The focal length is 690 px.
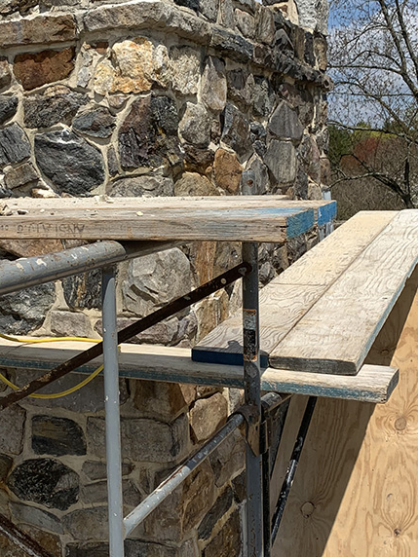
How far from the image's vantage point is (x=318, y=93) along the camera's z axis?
14.7ft

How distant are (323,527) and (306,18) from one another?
2899 mm

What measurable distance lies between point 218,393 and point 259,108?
4.75 feet

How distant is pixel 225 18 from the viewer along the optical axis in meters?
2.86

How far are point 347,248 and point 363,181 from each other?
465 inches

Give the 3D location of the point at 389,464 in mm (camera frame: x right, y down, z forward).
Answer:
(821, 851, 3273)

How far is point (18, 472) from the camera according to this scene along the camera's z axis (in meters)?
2.61

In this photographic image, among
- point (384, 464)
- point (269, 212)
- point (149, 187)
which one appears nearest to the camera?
point (269, 212)

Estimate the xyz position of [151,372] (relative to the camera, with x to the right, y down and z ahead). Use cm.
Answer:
(-17, 27, 201)

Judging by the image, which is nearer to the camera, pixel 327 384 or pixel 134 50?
pixel 327 384

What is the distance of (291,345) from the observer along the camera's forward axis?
6.31ft

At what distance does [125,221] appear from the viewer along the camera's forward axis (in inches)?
56.8

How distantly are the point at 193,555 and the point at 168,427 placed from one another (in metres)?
0.55

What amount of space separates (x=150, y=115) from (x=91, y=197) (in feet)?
1.16

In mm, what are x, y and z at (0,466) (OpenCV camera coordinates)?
(-801, 722, 2636)

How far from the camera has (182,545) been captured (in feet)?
8.07

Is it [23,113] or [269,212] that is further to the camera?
[23,113]

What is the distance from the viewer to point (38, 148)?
8.36ft

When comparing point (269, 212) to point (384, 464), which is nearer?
point (269, 212)

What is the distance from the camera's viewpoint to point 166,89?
244 cm

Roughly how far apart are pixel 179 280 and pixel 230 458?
88cm

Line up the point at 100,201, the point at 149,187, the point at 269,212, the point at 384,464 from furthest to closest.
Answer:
the point at 384,464
the point at 149,187
the point at 100,201
the point at 269,212

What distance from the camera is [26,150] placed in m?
2.57
